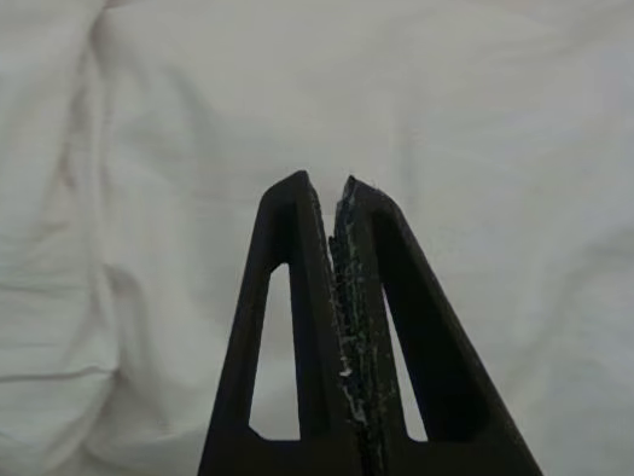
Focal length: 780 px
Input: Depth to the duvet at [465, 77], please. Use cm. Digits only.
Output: 41.6
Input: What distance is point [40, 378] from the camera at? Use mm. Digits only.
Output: 352
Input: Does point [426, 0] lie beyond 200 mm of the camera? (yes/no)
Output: yes
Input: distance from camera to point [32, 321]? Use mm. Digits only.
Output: 349
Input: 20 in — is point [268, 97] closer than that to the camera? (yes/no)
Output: yes
